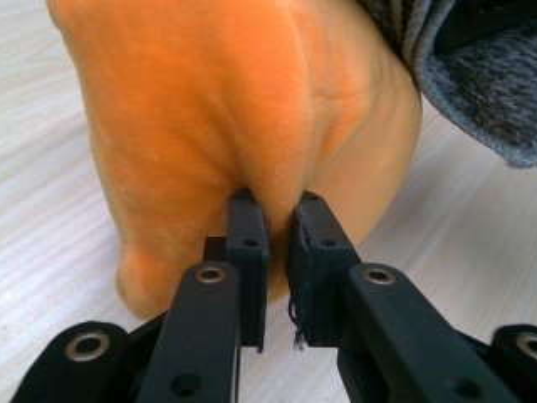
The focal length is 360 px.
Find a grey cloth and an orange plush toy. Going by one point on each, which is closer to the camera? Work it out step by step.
Grey cloth: at (509, 84), depth: about 11.3 cm
Orange plush toy: at (250, 94), depth: about 8.3 cm
Compare the depths: 8.3 < 11.3
Closer to the camera: orange plush toy
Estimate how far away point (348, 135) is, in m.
0.098
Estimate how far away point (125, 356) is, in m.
0.058
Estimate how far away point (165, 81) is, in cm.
8.7
